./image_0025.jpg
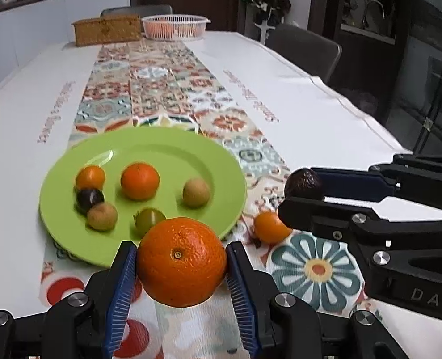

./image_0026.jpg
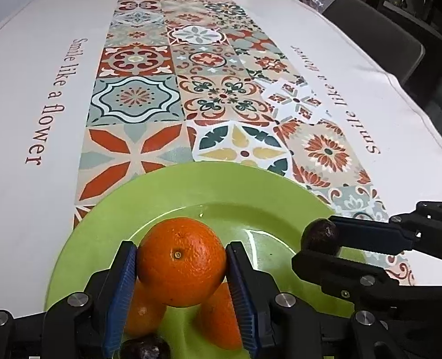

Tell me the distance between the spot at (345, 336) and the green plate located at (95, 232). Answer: About 14.9 cm, straight-line.
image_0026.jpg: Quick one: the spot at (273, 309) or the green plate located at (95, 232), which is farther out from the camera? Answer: The green plate located at (95, 232) is more distant.
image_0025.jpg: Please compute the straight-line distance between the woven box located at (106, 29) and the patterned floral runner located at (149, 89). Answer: The distance is about 55.4 cm.
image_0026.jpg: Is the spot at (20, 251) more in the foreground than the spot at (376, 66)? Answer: yes
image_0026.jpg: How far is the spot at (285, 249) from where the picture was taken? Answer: Around 19.4 cm.
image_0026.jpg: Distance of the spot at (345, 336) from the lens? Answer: I'd say 6.7 cm.
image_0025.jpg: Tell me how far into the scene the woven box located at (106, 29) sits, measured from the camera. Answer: It's 82.9 cm away.
